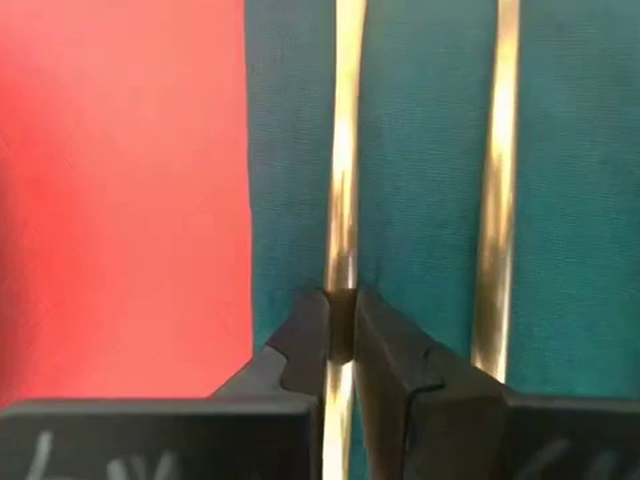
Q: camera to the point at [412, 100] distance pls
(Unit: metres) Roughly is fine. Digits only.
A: 0.10
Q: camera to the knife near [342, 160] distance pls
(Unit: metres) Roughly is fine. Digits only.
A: 0.11
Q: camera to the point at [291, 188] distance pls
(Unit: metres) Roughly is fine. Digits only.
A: 0.11
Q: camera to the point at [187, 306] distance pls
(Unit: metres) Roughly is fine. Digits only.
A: 0.12
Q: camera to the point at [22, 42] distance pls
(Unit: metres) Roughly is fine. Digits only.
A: 0.11
